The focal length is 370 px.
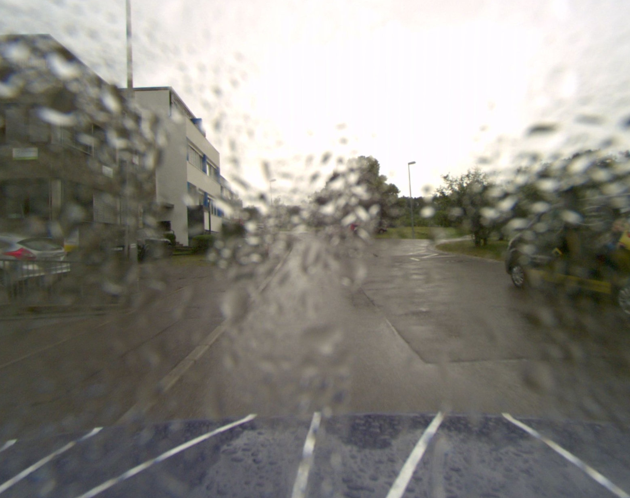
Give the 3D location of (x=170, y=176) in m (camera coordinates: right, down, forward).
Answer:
(-10.17, -5.12, 25.58)

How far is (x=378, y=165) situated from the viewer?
44503 millimetres

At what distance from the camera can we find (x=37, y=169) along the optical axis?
1520cm

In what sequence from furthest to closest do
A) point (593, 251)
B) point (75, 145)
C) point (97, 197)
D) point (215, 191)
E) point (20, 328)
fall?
point (215, 191) → point (97, 197) → point (75, 145) → point (20, 328) → point (593, 251)

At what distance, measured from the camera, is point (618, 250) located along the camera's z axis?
202 inches

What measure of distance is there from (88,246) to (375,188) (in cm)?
3211

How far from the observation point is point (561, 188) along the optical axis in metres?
10.5

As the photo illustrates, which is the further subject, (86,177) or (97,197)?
(97,197)

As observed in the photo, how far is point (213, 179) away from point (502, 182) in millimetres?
23871

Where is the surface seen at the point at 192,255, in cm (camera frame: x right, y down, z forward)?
(-712, 32, 2144)

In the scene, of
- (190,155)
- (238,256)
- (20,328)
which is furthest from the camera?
(190,155)

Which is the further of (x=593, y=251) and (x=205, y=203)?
(x=205, y=203)

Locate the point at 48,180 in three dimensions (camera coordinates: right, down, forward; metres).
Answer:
(-11.15, -2.90, 15.30)

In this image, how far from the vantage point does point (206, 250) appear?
21637 mm

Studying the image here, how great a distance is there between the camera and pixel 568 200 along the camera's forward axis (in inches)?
410

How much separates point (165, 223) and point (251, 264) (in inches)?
501

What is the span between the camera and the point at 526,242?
7.35m

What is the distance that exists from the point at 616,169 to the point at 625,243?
21.2ft

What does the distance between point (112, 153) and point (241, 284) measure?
559 inches

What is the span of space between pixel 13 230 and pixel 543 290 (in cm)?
1887

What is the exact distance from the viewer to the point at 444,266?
12406 mm

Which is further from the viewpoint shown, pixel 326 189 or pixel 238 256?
pixel 326 189

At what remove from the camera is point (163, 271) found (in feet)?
47.4
